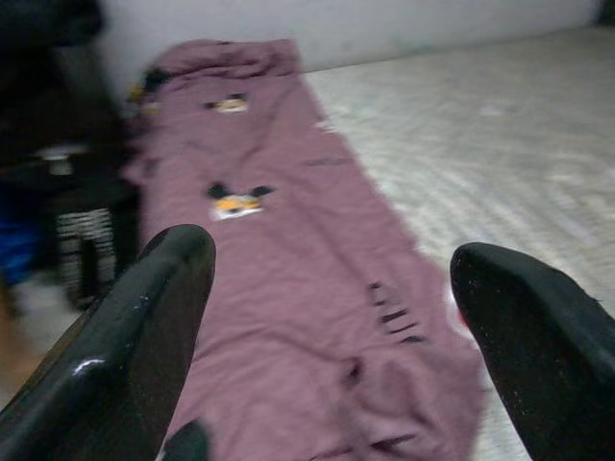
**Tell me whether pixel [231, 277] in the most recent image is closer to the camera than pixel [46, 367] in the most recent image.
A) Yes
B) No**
B

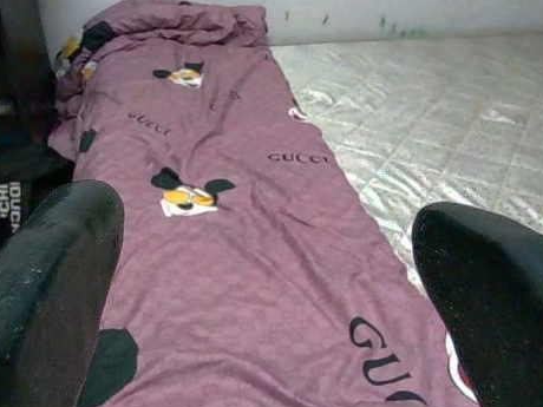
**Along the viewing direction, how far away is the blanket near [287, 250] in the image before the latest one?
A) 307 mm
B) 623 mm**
B

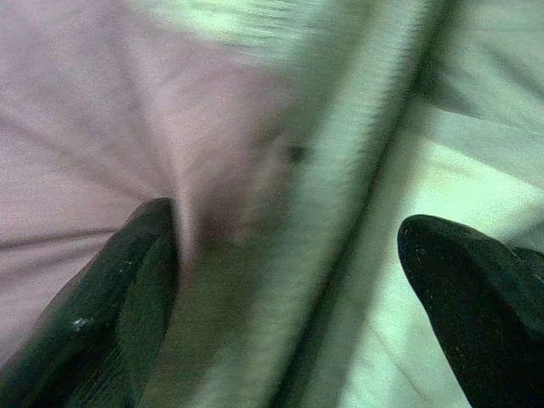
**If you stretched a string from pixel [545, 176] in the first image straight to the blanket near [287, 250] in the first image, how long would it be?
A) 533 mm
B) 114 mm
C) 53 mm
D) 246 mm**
A

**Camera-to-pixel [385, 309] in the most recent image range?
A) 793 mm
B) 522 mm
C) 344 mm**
B

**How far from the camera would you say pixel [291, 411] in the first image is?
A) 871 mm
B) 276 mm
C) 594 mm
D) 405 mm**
D

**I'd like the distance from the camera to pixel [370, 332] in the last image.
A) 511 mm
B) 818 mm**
A

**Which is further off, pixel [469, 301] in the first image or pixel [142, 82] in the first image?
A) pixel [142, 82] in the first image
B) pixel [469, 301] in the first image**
A

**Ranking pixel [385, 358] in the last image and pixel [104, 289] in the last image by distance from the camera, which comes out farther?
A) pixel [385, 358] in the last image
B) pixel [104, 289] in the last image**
A

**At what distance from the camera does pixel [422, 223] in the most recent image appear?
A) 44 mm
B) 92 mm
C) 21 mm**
B

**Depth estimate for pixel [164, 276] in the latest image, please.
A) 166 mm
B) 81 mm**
B

